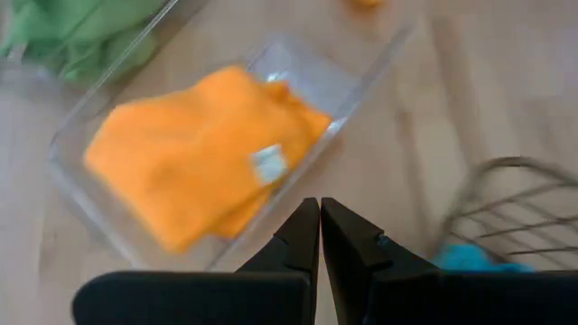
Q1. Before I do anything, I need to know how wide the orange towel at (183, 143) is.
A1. approximately 12.0 centimeters

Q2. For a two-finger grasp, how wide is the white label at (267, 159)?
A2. approximately 2.3 centimeters

